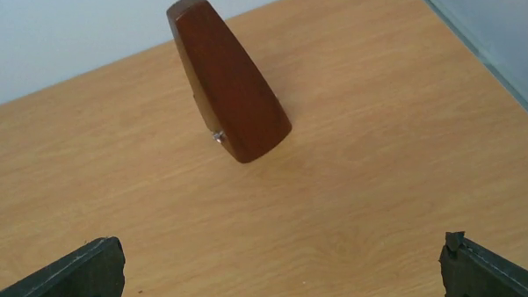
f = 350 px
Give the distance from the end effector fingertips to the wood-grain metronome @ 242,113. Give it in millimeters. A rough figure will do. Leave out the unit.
311
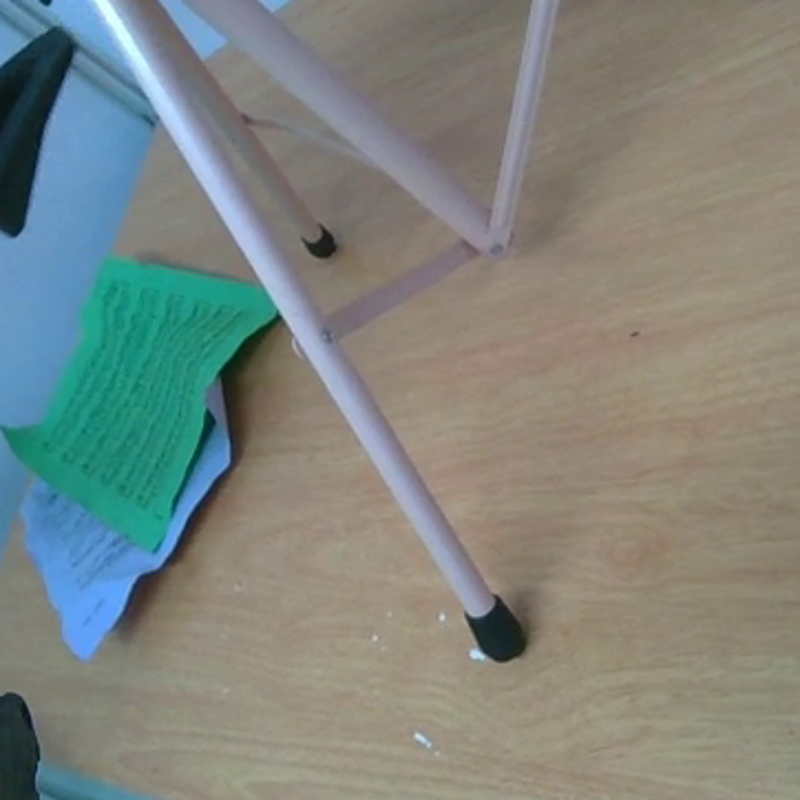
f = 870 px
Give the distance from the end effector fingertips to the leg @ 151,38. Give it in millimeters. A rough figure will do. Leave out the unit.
271
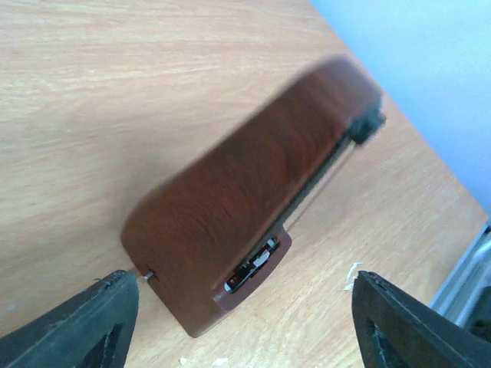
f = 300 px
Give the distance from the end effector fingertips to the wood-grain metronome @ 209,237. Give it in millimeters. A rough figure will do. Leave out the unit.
67
